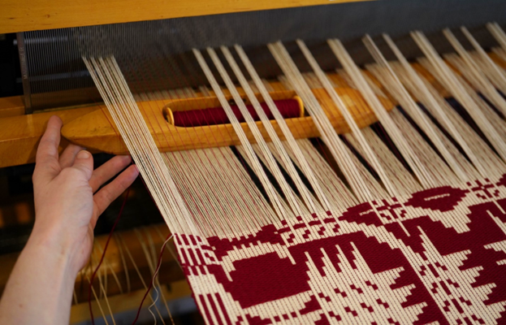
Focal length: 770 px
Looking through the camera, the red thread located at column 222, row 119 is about 25.6 in away.
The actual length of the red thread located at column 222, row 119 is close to 4.1 in.
